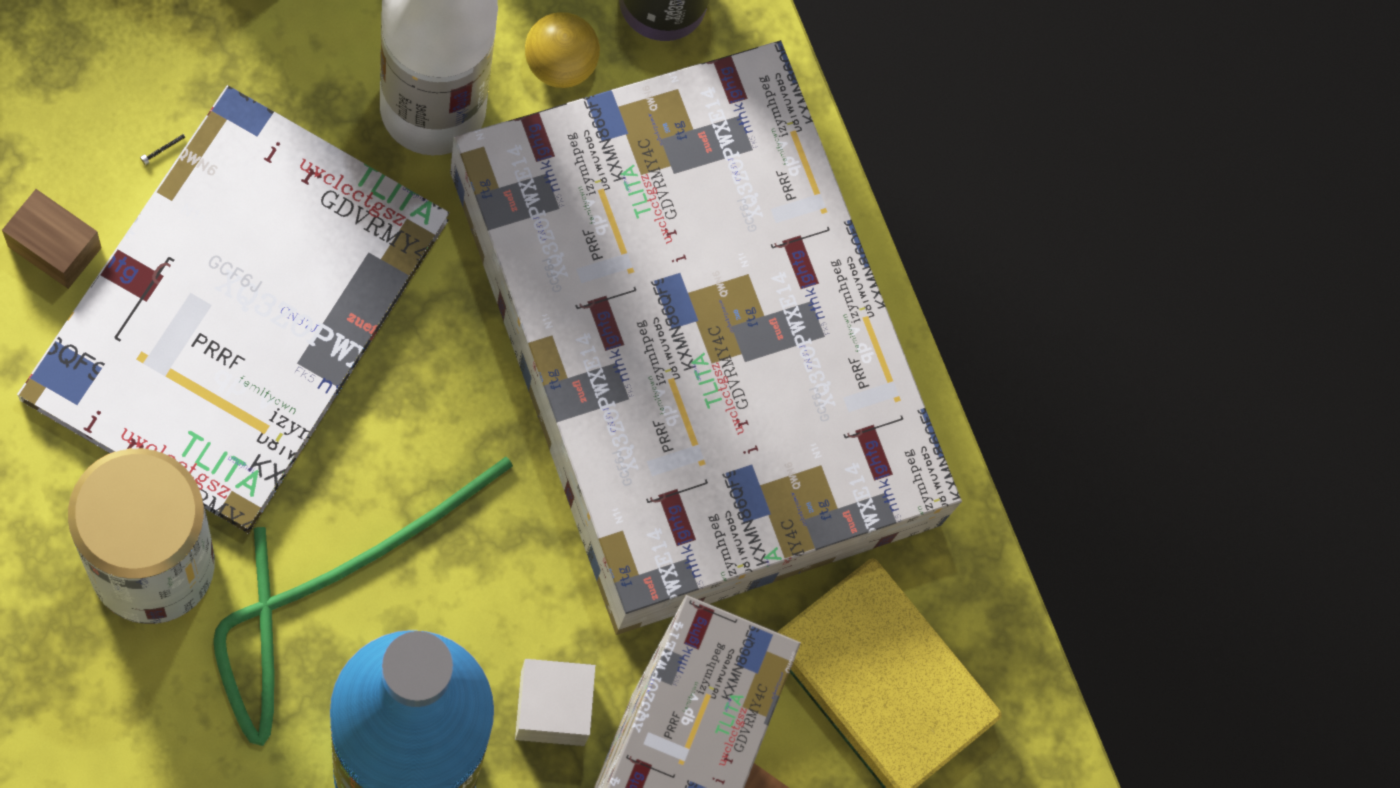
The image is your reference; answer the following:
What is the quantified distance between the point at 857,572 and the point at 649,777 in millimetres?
309

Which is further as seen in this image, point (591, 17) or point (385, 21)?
point (591, 17)

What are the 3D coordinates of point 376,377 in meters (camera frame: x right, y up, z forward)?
(-0.177, 0.009, 1.544)

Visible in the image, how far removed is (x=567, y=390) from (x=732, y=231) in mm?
128

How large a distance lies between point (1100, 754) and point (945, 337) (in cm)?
85.5

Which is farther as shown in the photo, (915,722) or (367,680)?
(915,722)

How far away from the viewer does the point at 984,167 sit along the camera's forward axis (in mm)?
2399

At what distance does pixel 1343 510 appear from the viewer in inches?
92.58

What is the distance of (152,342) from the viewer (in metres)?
1.521

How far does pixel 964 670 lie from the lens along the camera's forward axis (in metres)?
1.512

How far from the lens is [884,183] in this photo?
238.4cm

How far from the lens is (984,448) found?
2.330 metres

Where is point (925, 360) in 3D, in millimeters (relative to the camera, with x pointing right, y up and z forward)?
(127, 19, 1584)

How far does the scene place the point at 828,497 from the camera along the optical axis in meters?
1.495

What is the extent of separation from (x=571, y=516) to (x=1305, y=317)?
1.049 meters

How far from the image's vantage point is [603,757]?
1.501 m

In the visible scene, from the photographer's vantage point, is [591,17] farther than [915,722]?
Yes

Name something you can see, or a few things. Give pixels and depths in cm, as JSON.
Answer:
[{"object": "box", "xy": [700, 334], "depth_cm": 151.2}, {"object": "block", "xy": [52, 238], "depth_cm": 151.6}]
